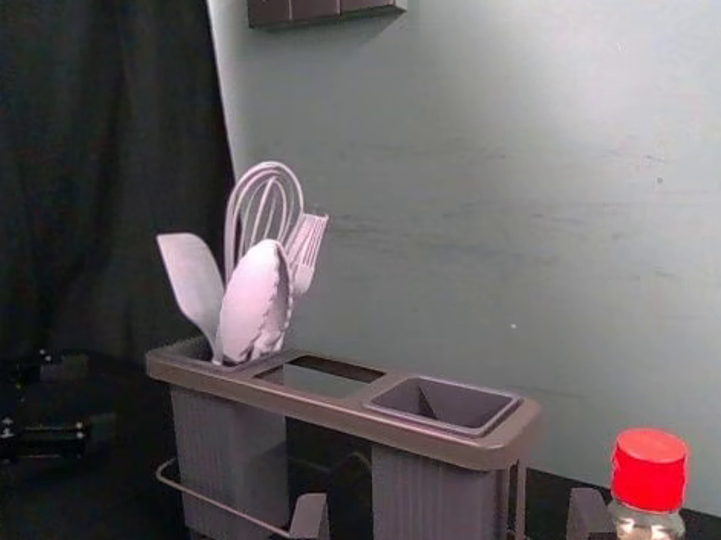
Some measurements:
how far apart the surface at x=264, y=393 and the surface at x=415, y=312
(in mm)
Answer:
Approximately 618 mm.
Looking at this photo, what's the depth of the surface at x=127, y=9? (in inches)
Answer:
That's 36.2 in.
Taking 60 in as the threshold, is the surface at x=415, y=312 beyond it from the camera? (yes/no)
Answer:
No
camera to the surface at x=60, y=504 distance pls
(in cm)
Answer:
Around 50.4 cm.
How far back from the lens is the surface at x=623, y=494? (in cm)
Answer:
24.7 cm.
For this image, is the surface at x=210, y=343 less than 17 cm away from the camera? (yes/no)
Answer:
No
